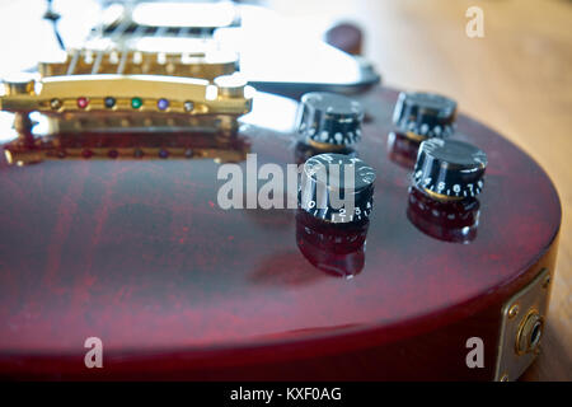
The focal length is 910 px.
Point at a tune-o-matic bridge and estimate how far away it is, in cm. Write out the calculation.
Location: (145, 59)
Edge pixels: (38, 66), (237, 56)
Size in the image = √((237 − 38)² + (66 − 56)²) = 199 px
Physical size ≈ 8.5 cm
Distance = focal length × physical size / size in the image = 910 × 8.5 / 199 = 38.9 cm
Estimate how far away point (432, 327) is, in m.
0.265
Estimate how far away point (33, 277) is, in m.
0.272
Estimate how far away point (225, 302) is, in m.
0.264
